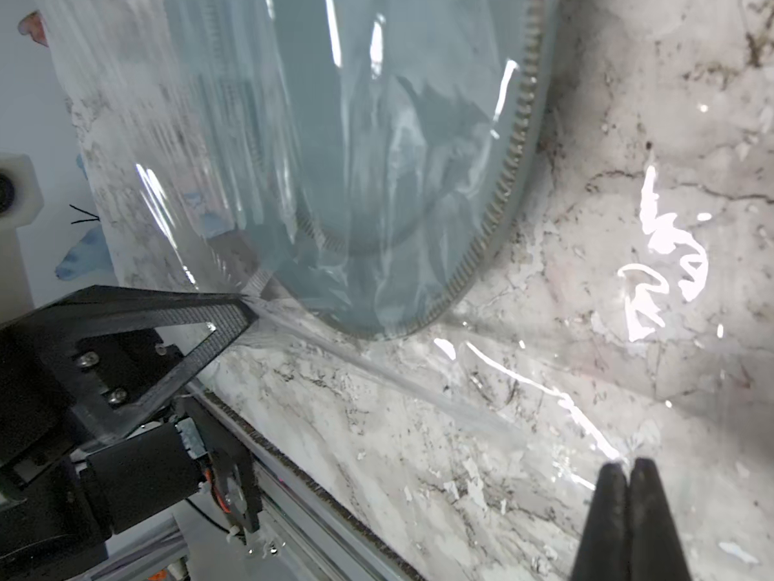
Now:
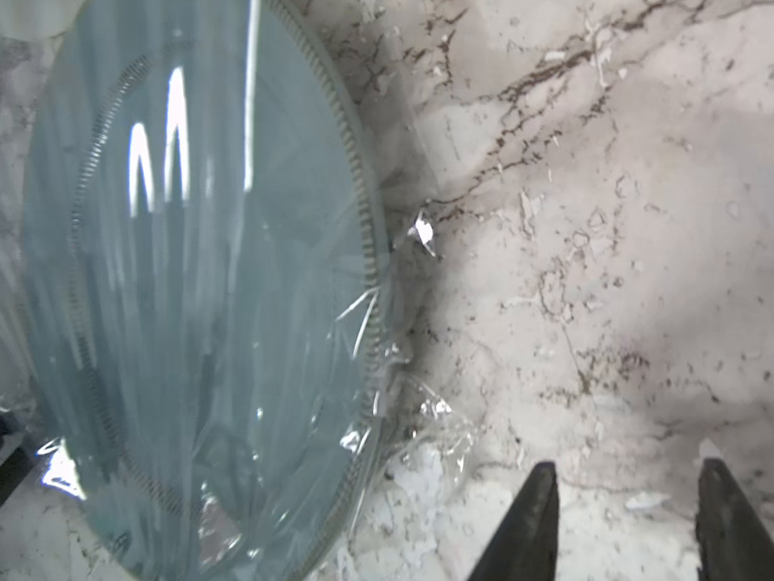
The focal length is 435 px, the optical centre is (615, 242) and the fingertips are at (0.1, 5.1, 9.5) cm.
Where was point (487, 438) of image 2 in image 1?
[608, 141]
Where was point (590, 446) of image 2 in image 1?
[749, 142]
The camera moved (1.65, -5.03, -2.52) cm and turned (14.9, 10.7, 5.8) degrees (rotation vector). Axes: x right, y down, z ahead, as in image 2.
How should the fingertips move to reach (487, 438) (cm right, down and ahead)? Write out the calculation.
Match in image 1: (608, 141)
Lens distortion: small, but non-square pixels can throw off triangulation
Depth ≈ 13.5 cm
Right of the camera ≈ -4.0 cm
Down from the camera ≈ 5.7 cm
Offset = (right, down, depth) − fingertips = (-4.0, 5.7, 13.5) − (0.1, 5.1, 9.5) = (-4.1, 0.6, 4.0) cm
Would the fingertips close on that exact spot? no
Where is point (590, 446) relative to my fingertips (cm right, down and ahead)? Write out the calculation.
Match in image 1: (749, 142)
Lens distortion: small, but non-square pixels can throw off triangulation
Depth ≈ 12.2 cm
Right of the camera ≈ -0.7 cm
Down from the camera ≈ 5.4 cm
Offset = (right, down, depth) − fingertips = (-0.7, 5.4, 12.2) − (0.1, 5.1, 9.5) = (-0.8, 0.3, 2.7) cm
Would the fingertips close on that exact spot? no
